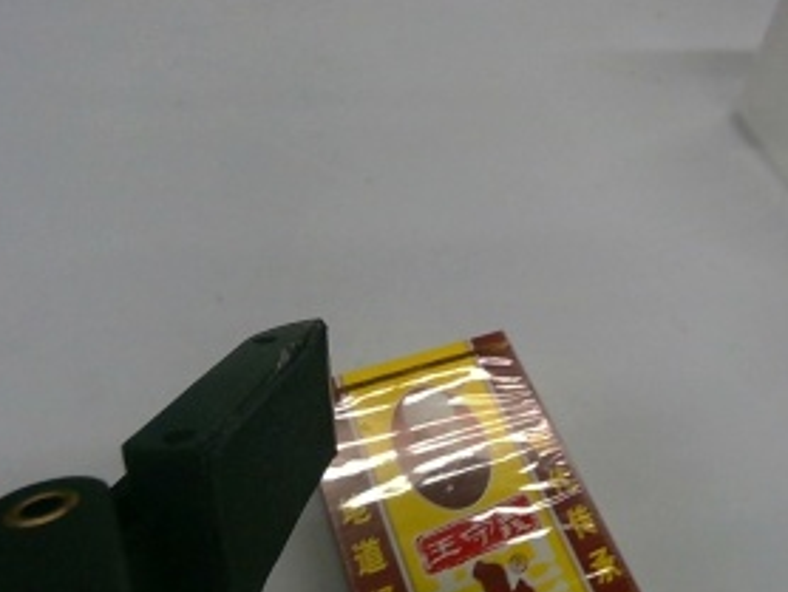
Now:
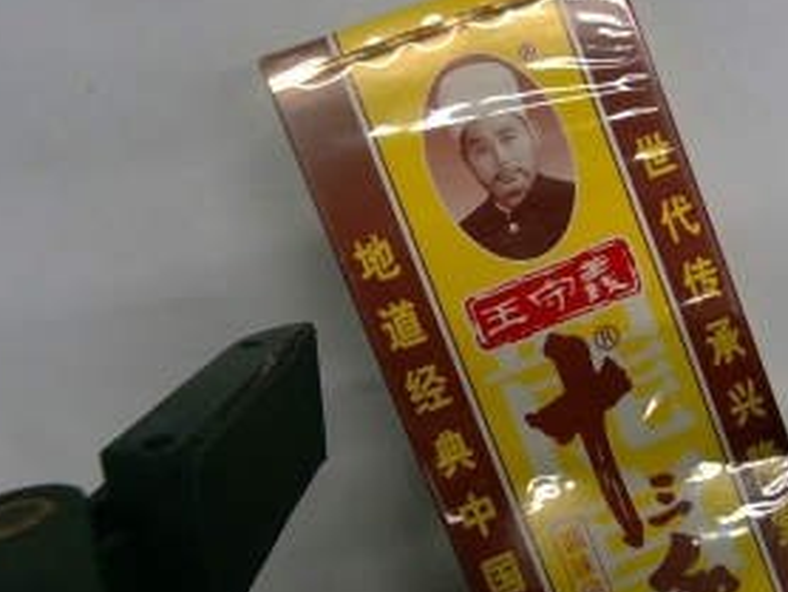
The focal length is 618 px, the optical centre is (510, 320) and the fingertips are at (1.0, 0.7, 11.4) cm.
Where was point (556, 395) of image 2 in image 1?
out of view
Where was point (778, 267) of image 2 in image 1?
[636, 512]
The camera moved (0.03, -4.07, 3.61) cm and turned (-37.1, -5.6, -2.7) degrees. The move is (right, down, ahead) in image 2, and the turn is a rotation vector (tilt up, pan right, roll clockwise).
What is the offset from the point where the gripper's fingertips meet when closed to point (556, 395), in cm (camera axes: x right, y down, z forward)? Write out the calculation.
Same point in image 1: out of view, so can't triangulate
Depth ~ 9.8 cm
Right of the camera = (x - centre x) * depth / focal length = (556 - 510) * 9.8 / 618 = 0.7 cm
Down from the camera = (y - centre y) * depth / focal length = (395 - 320) * 9.8 / 618 = 1.2 cm
From the fingertips = (right, down, depth) - fingertips = (0.7, 1.2, 9.8) - (1.0, 0.7, 11.4) = (-0.3, 0.5, -1.6) cm
If I closed now, would that point be between the fingertips? yes
